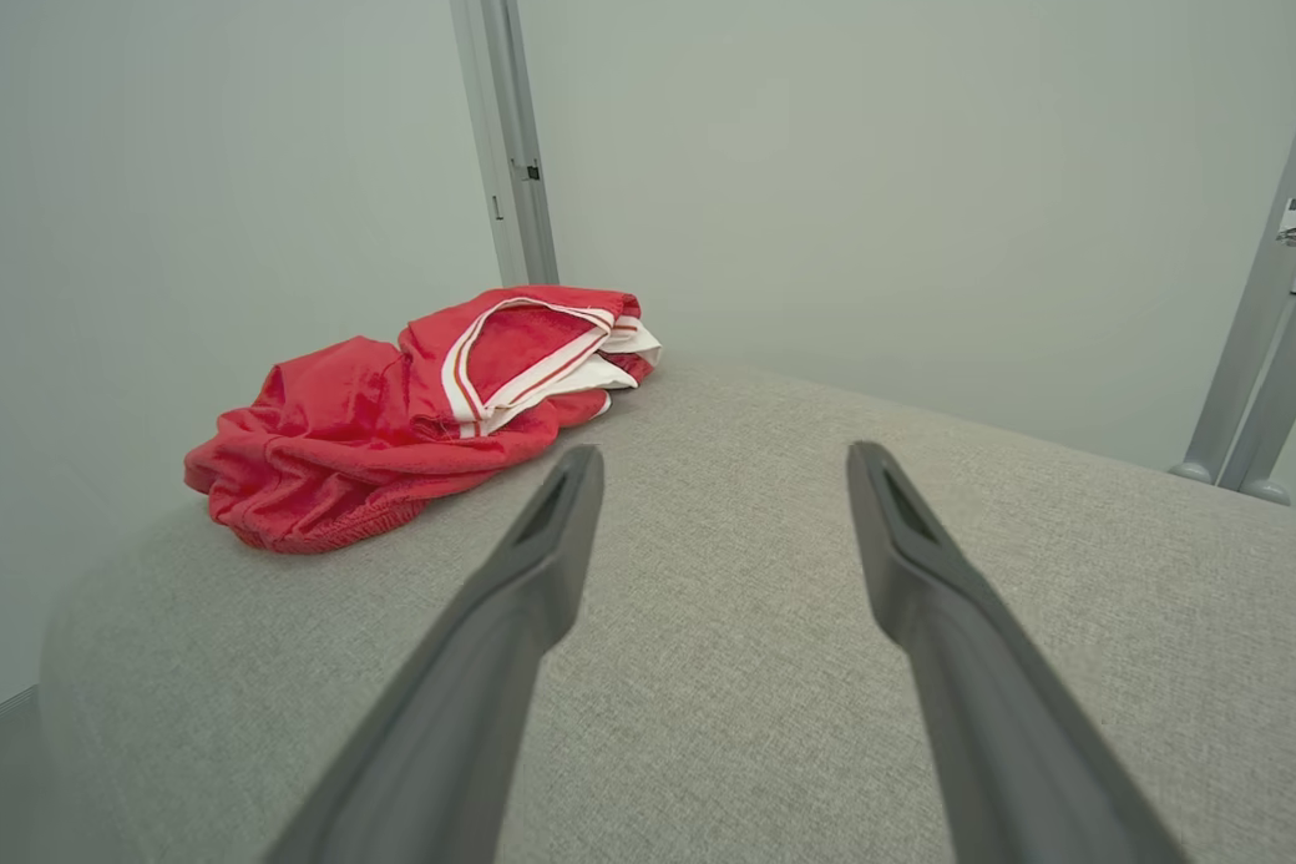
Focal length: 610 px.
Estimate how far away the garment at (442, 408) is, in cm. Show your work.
True size: about 31.8 cm
Edges: (203, 492), (652, 336)
Size in the image = sqrt((652 - 203)^2 + (492 - 336)^2) = 475 px
Depth = focal length * true size / size in the image = 610 * 31.8 / 475 = 40.8 cm
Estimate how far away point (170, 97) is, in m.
0.610
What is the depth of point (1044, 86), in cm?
57.2
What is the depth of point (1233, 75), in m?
0.490
